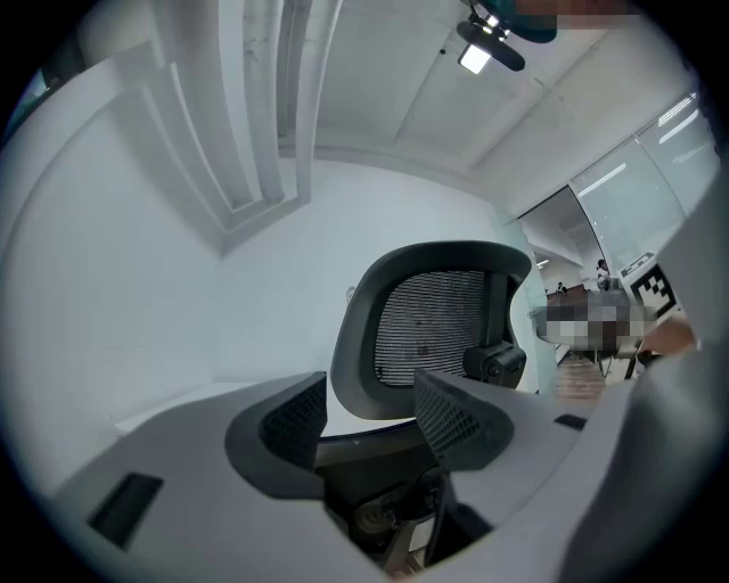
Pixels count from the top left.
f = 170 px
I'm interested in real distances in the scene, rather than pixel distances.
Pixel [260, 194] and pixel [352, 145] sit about 128 cm from each other.
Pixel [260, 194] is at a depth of 95 cm.
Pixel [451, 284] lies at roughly 17 cm from the camera.
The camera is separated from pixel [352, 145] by 158 cm.
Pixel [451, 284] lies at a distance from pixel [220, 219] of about 124 cm.
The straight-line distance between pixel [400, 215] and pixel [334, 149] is 111 cm.
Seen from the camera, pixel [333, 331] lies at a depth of 91 cm.
